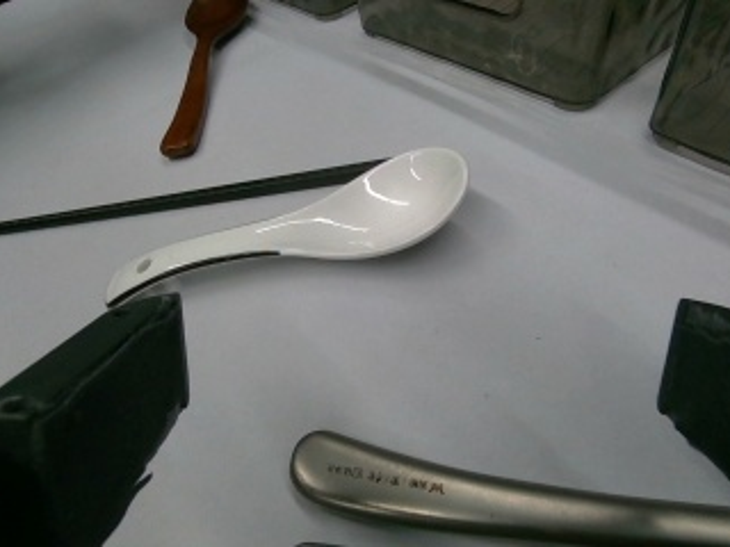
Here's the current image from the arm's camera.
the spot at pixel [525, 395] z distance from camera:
13.1 centimeters
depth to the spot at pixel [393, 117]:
22.4 centimeters
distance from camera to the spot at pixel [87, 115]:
27.8 centimeters
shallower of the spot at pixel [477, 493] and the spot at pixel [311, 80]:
The spot at pixel [477, 493]
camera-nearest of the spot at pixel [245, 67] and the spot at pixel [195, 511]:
The spot at pixel [195, 511]
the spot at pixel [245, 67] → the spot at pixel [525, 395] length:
23.9 centimeters
